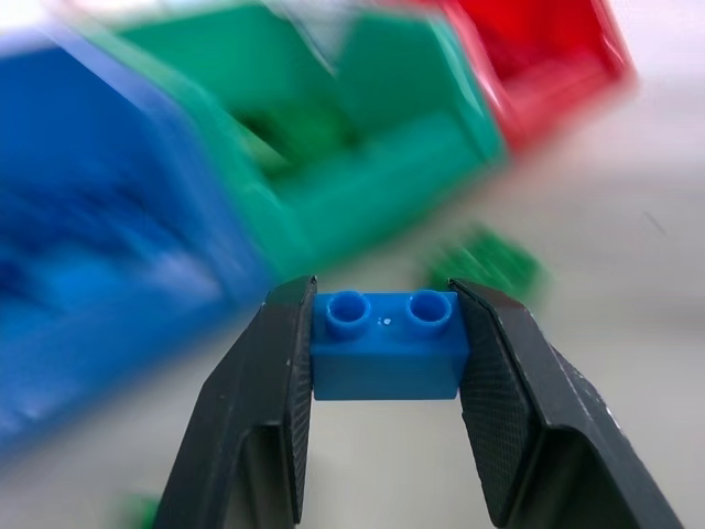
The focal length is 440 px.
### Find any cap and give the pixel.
not found

### distance from camera to pixel 225,172 (mm)?
145 millimetres

### Which lies at the greater depth: pixel 444,344 or pixel 523,373?
pixel 444,344

